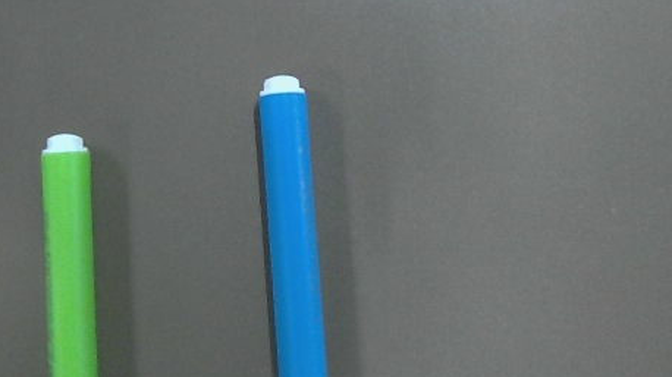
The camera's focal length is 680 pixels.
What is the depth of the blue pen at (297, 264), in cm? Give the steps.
Real size ≈ 1.6 cm
Edge pixels: (268, 267), (320, 263)
Size in the image = √((320 - 268)² + (267 - 263)²) = 52 px
Depth = focal length · real size / size in the image = 680 · 1.6 / 52 = 20.9 cm
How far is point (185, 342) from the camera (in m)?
0.218
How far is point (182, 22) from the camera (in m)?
0.229
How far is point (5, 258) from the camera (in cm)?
22.4
